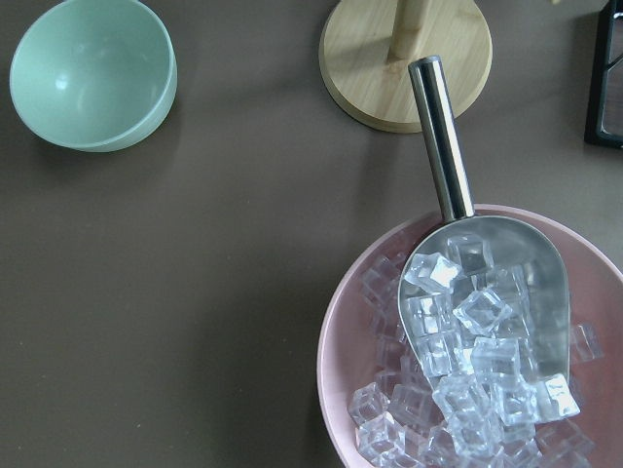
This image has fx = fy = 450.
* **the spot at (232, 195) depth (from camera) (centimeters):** 39.2
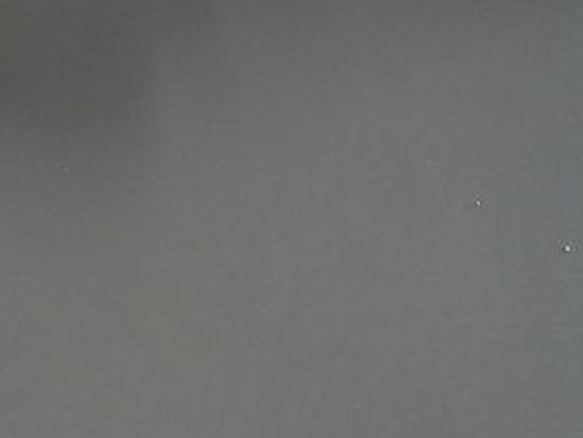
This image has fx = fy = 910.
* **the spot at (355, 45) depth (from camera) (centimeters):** 40.2
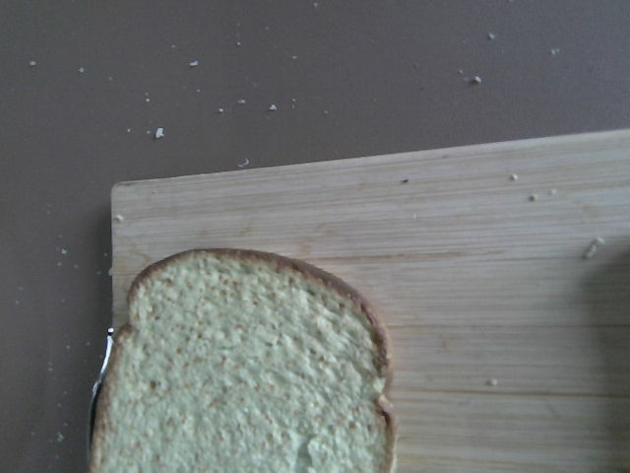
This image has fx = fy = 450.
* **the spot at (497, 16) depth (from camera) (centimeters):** 18.3
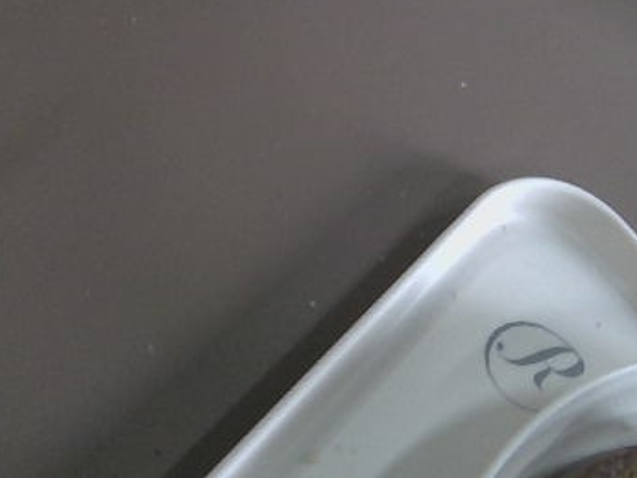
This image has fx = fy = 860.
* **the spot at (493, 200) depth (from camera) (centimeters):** 23.5
